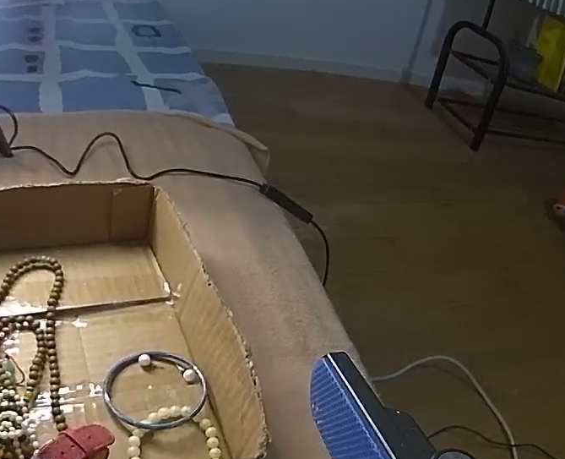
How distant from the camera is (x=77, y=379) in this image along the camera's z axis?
1.069ft

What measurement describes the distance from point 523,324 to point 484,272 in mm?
167

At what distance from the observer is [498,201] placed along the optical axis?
4.886 ft

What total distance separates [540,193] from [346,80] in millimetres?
860

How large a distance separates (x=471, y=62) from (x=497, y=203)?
1.907 feet

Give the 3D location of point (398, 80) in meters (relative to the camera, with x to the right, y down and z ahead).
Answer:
(0.518, -0.619, 2.137)

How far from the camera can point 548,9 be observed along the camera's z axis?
5.398 feet

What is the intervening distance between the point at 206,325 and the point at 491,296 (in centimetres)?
93.0

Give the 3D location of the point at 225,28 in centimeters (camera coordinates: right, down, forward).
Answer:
(-17.7, -71.3, 175.2)

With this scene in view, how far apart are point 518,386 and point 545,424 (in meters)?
0.098

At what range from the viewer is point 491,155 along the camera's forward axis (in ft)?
5.760

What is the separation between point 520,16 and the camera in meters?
2.044

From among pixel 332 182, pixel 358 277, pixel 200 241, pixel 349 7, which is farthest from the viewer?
pixel 349 7

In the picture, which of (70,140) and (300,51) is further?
(300,51)

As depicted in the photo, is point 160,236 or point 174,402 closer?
point 174,402

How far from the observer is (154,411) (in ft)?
1.055

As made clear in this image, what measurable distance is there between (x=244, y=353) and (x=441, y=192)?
1231 mm

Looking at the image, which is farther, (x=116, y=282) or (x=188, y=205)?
(x=188, y=205)

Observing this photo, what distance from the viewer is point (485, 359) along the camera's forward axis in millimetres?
941

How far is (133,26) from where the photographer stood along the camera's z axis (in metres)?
1.022

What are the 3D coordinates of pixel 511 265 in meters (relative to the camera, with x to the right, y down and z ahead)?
(0.591, 0.091, 1.234)

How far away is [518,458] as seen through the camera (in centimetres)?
76.5

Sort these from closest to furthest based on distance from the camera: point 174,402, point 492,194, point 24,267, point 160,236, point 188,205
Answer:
point 174,402, point 24,267, point 160,236, point 188,205, point 492,194
